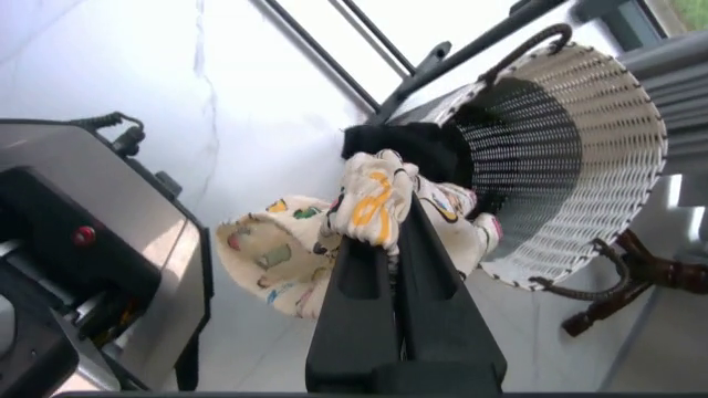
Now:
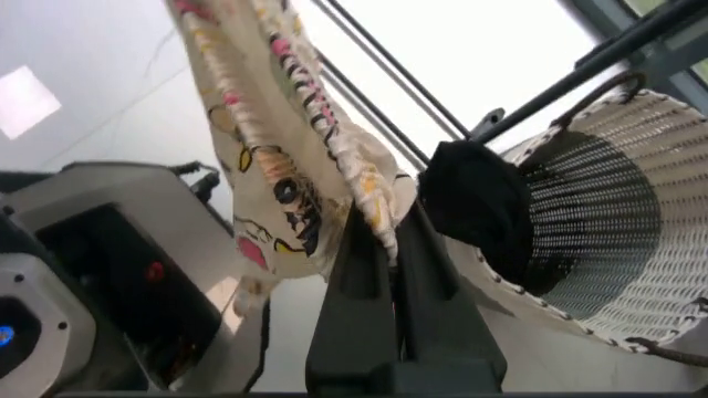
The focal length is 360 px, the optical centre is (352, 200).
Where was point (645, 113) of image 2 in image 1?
[573, 62]
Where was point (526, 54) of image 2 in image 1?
out of view
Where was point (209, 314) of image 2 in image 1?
[148, 272]
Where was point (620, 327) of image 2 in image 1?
[529, 265]
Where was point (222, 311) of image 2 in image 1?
[163, 265]
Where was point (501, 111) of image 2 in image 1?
[448, 45]
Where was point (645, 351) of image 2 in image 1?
[541, 288]
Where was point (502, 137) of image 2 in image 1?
[449, 72]
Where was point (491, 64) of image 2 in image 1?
out of view
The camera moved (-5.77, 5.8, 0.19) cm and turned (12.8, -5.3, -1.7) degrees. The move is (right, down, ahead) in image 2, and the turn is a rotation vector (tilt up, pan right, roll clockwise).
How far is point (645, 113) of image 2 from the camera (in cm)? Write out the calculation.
Same point in image 1: (573, 62)
Lens distortion: small
With the camera's turn undone = (573, 62) rotated by (-12.8, 5.3, 1.7) degrees = (610, 150)
Shift in y = 150 − 113 = 37 px
Pixels from centre = 150 − 200 = -50 px
Depth = (focal length × move down − pixels from centre × move ahead) ÷ shift = (360 × 5.8 − (-50) × 0.19) ÷ 37 = (2088 − (-9.5)) ÷ 37 = 2097.5 ÷ 37 = 56.7 cm
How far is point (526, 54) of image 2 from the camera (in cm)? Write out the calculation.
Same point in image 1: out of view, so can't triangulate
Depth by eye ≈ 108.9 cm
